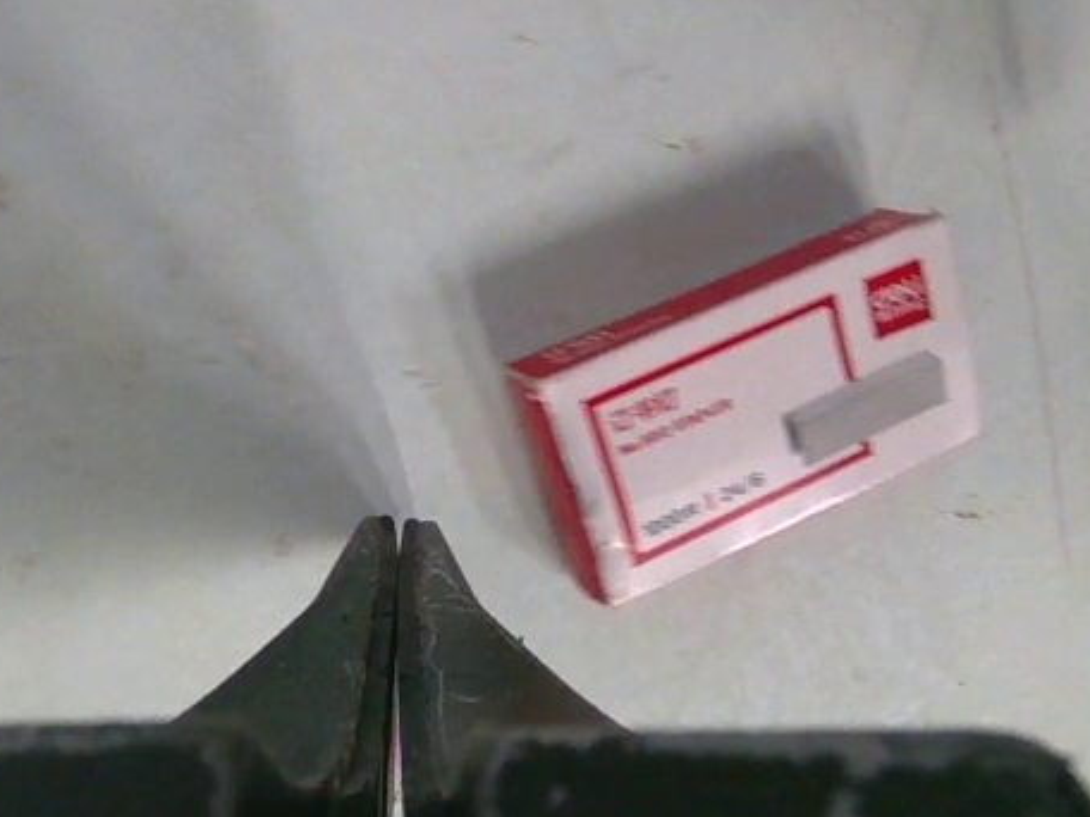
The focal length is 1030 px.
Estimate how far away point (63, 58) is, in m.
0.13
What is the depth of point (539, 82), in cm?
15.0
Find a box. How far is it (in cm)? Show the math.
Location: (730, 407)
Edge pixels: (545, 490), (965, 317)
Apparent span = √((965 - 545)² + (490 - 317)²) = 454 px
Physical span ≈ 7.0 cm
Distance from the camera = focal length × physical span / apparent span = 1030 × 7.0 / 454 = 15.9 cm
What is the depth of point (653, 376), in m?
0.15
